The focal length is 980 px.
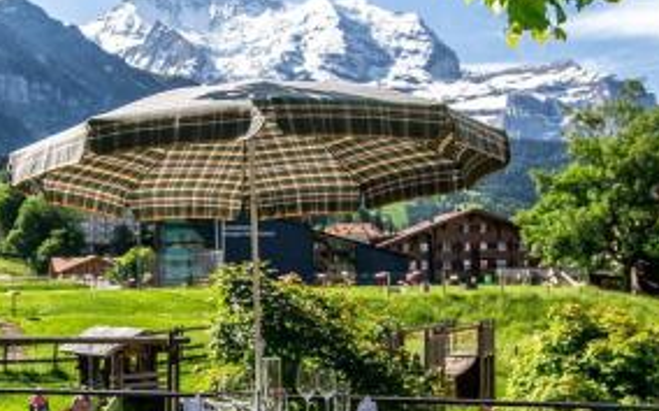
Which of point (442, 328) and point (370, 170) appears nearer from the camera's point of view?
point (370, 170)

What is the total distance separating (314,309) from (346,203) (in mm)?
7580

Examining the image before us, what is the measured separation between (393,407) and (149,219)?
7991 millimetres

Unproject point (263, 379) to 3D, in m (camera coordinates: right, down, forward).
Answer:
(-0.30, 0.78, 4.43)

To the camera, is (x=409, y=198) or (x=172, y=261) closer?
(x=409, y=198)

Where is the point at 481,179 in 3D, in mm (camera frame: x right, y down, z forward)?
(887, -153, 5997)

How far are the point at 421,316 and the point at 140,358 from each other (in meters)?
20.7

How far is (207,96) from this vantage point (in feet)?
13.6

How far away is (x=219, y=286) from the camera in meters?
14.3

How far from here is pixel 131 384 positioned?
59.3 ft

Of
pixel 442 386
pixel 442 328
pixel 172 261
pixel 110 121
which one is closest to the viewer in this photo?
pixel 110 121

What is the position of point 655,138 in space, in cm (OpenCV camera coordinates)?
(1814, -381, 5807)

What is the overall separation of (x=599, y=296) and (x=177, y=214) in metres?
40.7

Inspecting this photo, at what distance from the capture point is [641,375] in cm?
1487

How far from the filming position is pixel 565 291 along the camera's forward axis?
43.5 meters

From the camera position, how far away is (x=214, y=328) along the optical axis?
45.8ft

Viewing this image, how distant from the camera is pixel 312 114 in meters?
4.01

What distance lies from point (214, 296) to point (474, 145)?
1061 cm

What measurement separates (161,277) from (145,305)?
2625 centimetres

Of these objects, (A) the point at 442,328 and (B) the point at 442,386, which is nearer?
(B) the point at 442,386

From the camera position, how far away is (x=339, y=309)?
1420cm

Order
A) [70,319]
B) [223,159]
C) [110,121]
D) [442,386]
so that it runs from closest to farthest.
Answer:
1. [110,121]
2. [223,159]
3. [442,386]
4. [70,319]

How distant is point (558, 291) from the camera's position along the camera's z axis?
1696 inches
